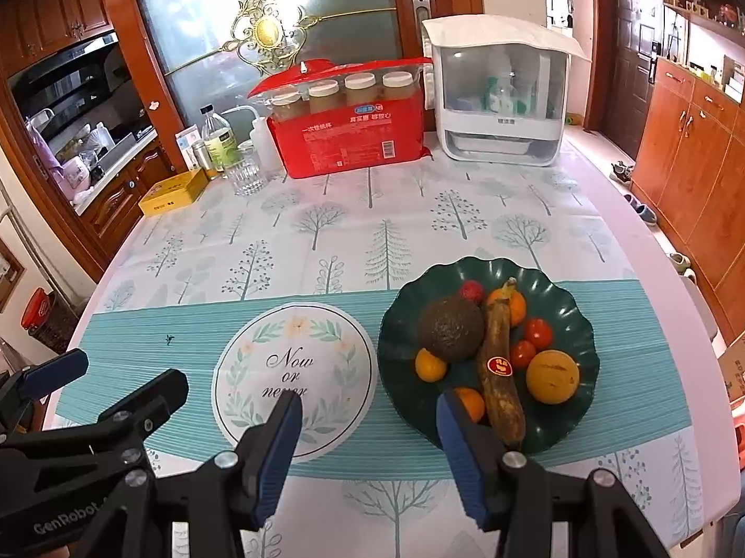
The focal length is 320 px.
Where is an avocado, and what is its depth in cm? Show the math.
Location: (450, 325)
Endpoints: (422, 310), (479, 344)
Size in the image = √((479 − 422)² + (344 − 310)²) = 66 px
Real size ≈ 6.1 cm
Distance from the camera = focal length × real size / size in the image = 320 × 6.1 / 66 = 29.6 cm
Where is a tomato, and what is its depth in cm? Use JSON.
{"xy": [538, 330], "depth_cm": 30.2}
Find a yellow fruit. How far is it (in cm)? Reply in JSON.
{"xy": [552, 378], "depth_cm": 25.0}
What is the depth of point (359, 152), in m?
0.57
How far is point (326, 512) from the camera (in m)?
0.26
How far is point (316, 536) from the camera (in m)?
0.24
